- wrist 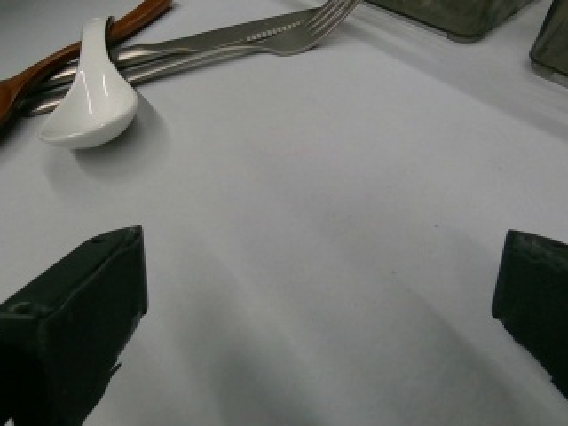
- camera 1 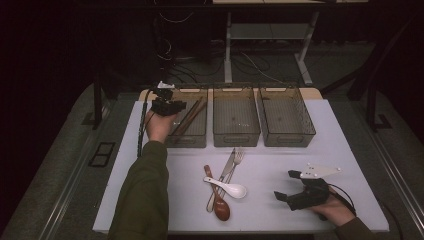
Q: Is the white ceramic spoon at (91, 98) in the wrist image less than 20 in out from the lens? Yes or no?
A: yes
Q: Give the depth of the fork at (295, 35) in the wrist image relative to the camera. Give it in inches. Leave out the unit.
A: 8.2
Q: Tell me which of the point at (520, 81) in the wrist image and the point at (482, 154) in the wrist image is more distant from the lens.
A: point at (520, 81) in the wrist image
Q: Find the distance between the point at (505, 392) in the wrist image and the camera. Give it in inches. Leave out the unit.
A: 3.9
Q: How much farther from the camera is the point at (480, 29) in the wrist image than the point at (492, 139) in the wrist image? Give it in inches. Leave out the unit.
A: 1.4
